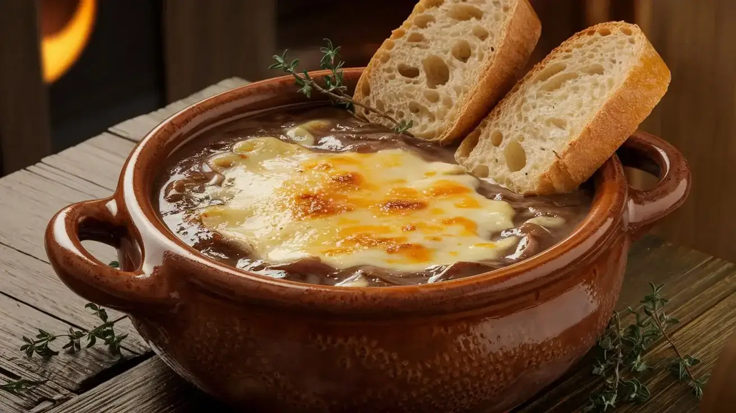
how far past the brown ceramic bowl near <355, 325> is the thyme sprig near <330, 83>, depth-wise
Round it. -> Roughly 13 centimeters farther from the camera.
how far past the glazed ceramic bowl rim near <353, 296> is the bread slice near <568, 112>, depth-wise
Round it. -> Roughly 9 centimeters farther from the camera.
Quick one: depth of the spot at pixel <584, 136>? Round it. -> 43 centimeters, roughly.
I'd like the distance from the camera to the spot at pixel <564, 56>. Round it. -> The depth is 47 centimeters.
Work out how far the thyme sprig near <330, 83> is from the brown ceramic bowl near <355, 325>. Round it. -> The distance is about 15 centimeters.
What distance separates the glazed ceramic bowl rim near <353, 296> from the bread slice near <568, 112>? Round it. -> Around 12 centimeters.
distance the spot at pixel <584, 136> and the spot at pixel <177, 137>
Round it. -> They're about 14 centimeters apart.
